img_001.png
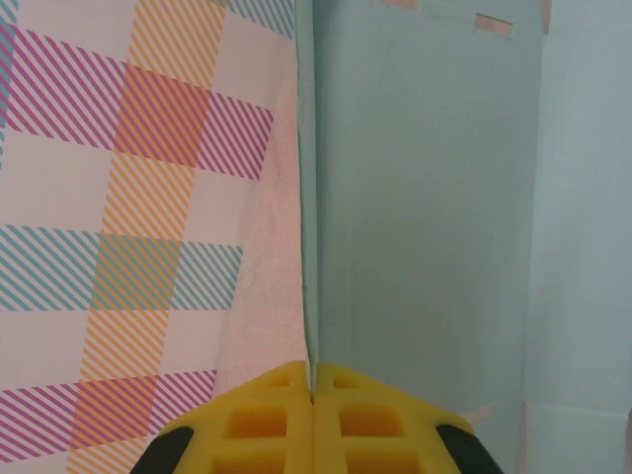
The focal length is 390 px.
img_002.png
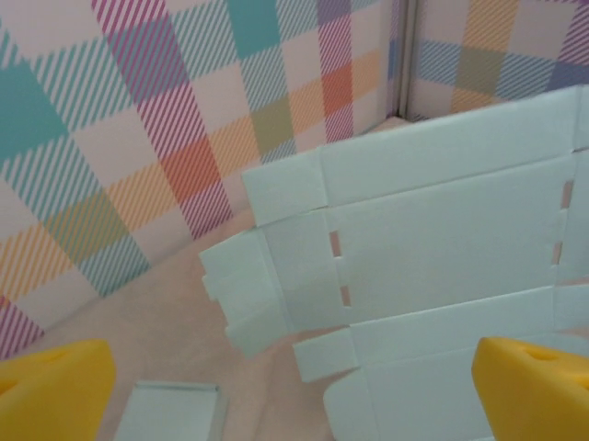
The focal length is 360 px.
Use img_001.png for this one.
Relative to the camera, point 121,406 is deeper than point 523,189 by 33 cm.
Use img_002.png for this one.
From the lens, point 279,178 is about 20 cm away.
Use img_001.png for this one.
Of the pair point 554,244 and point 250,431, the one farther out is point 554,244.
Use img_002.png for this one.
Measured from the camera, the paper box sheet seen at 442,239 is 22 cm away.
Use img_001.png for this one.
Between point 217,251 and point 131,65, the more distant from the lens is point 217,251.
